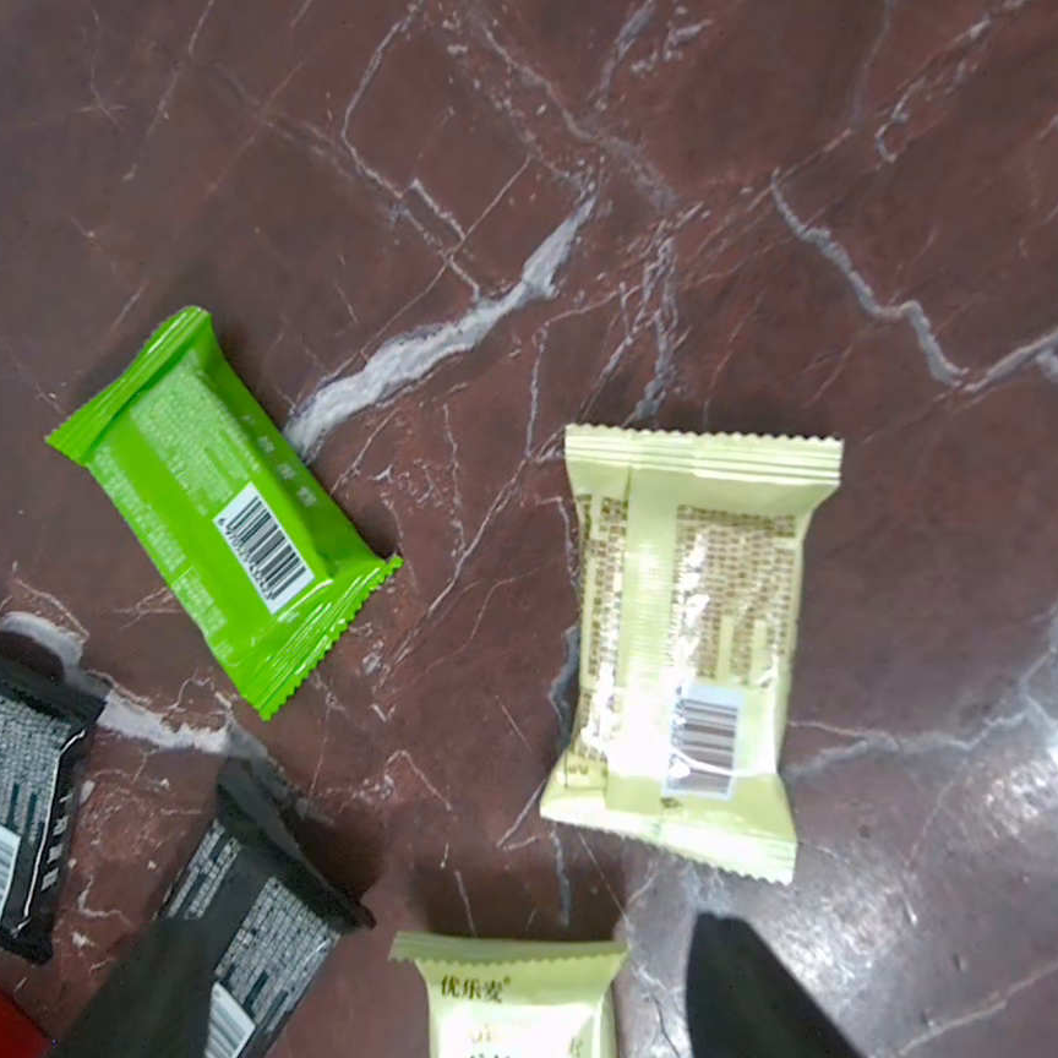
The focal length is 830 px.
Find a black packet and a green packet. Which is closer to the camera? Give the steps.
Black packet: pixel (17, 721), depth ≈ 22.8 cm
Green packet: pixel (271, 568), depth ≈ 19.9 cm
Comparison: 19.9 < 22.8
Closer: green packet
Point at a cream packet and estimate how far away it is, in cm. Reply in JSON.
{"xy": [523, 1032], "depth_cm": 19.1}
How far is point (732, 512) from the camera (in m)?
0.17
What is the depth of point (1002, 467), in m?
0.17
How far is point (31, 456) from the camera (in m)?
0.23
